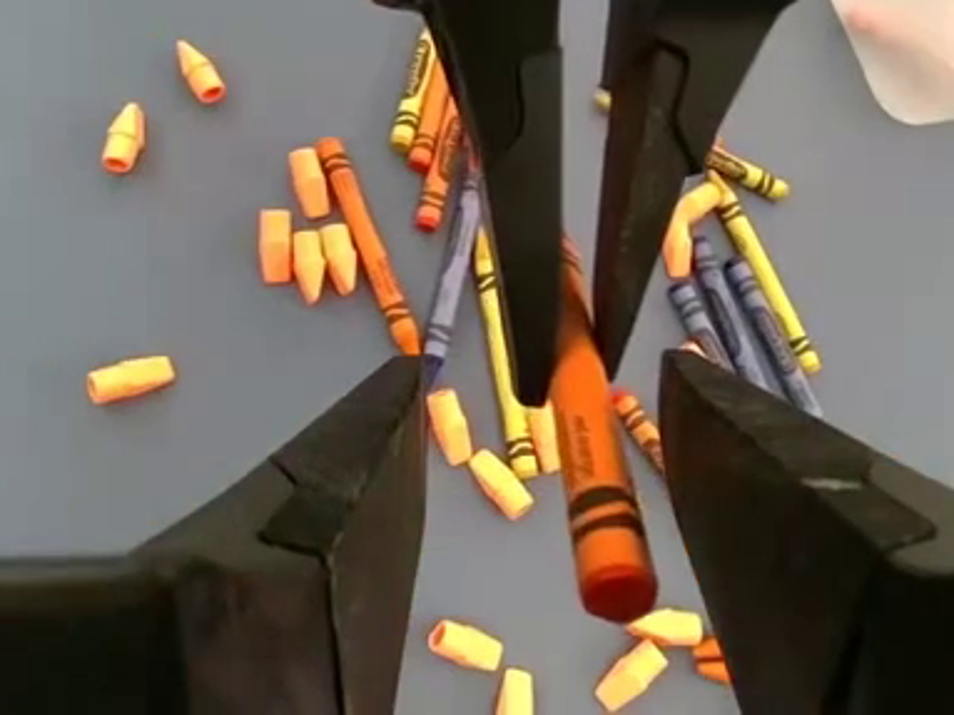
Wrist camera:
1. What is the projected distance from the fingertips to the yellow crayon seen at (529, 454) along the approach direction (cm)?
14.3 cm
2. The orange crayon seen at (618, 586): offset from the fingertips, in the hand frame (cm)?
0.6 cm to the right, then 0.7 cm down, then 2.7 cm back
3. What vertical offset, in the gripper frame, lies between the yellow crayon seen at (529, 454) and the gripper's approach axis (cm)?
10.5 cm down
